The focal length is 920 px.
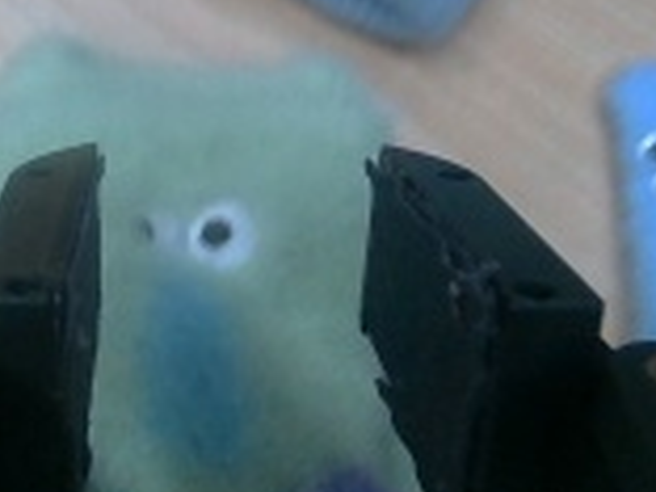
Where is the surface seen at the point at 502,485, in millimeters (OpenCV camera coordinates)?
(13, 19, 80)

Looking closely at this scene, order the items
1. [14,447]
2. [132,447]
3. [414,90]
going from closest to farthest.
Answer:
[14,447] < [132,447] < [414,90]

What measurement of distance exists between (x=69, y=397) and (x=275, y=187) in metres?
0.046

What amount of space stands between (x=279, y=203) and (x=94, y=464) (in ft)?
0.122

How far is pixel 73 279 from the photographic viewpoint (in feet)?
0.246

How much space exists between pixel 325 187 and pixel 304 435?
0.102ft

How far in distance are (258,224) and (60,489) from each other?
45mm

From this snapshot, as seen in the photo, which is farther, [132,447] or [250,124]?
[250,124]

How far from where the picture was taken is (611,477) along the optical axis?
70mm

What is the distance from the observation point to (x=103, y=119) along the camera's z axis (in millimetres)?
123

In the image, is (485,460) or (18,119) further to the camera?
(18,119)

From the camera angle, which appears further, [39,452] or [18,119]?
[18,119]

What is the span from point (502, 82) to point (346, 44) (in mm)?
30

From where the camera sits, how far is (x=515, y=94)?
181 millimetres

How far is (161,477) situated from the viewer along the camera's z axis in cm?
9.7

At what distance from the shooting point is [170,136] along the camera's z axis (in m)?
0.116

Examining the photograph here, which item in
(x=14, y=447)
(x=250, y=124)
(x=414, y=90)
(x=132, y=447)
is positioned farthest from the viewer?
(x=414, y=90)

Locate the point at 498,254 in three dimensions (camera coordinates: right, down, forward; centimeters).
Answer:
(1.4, 0.1, 8.0)

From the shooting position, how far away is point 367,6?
171 millimetres

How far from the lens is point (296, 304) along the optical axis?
107 mm

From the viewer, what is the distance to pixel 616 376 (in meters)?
0.075

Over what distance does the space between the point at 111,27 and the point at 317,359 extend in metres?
0.093

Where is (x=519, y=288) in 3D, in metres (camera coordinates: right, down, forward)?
(0.015, 0.003, 0.077)
